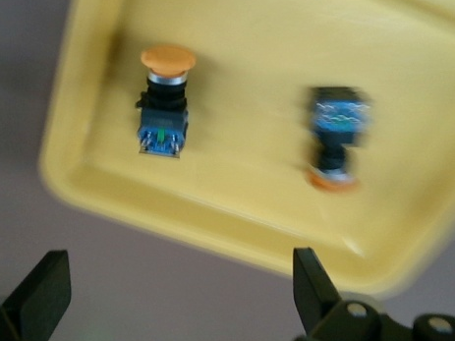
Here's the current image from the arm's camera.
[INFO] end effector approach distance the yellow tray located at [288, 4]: 12 cm
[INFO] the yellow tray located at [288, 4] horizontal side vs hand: right
